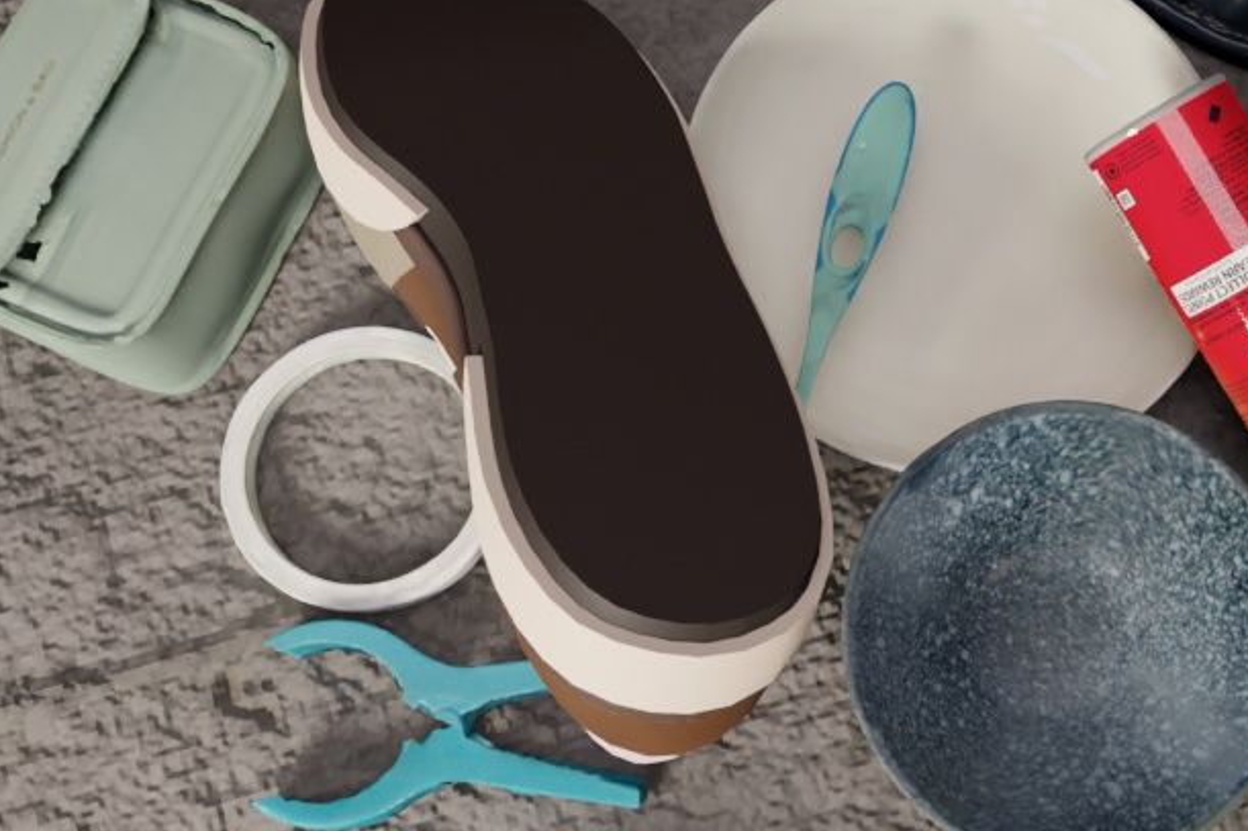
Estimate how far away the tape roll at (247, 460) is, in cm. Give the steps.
Edges: (348, 327), (348, 613)
Actual size ≈ 9.3 cm
Size in pixels = 613 − 327 = 286 px
Focal length ≈ 1870 px
Distance = focal length × actual size ÷ size in pixels = 1870 × 9.3 ÷ 286 = 60.8 cm
